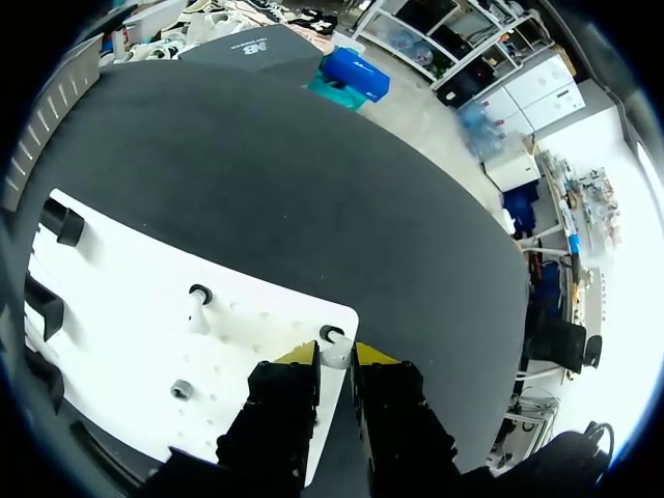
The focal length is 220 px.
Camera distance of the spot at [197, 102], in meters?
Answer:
Maybe 0.126 m.
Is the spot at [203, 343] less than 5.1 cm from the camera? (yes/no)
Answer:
no
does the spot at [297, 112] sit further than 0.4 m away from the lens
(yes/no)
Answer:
no
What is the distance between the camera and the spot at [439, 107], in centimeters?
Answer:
I'd estimate 185.0 cm.
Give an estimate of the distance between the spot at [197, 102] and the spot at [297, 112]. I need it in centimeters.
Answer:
It's about 9.6 cm.
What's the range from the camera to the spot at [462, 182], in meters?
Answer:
It's 1.620 m away.
